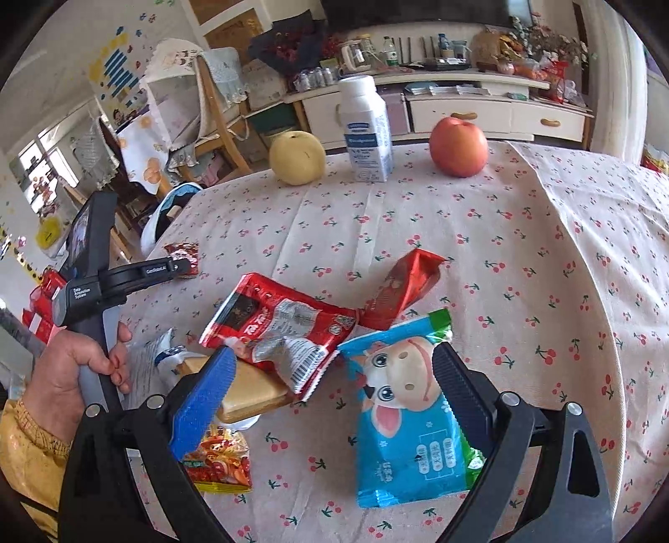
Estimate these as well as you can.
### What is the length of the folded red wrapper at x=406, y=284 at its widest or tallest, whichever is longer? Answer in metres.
0.064 m.

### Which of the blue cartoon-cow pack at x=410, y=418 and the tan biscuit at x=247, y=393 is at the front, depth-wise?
The blue cartoon-cow pack.

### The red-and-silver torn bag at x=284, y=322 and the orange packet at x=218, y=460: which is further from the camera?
The red-and-silver torn bag.

